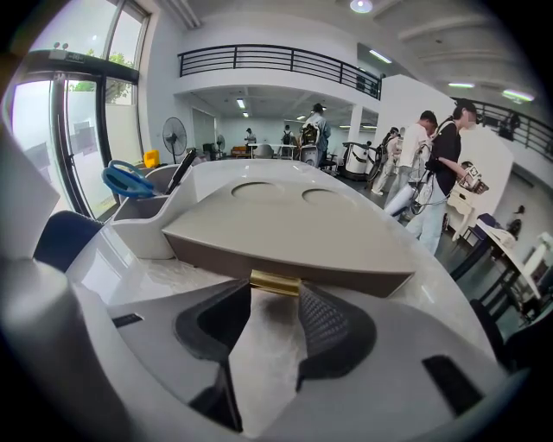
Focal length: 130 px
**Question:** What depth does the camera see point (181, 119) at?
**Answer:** 8.9 ft

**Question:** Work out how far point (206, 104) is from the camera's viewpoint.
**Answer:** 12.7 ft

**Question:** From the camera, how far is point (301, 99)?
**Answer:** 11.3 ft

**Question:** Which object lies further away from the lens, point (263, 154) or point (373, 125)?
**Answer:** point (373, 125)

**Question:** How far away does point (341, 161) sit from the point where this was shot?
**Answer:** 10.5 ft

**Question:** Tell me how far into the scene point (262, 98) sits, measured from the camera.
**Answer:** 11.9 ft

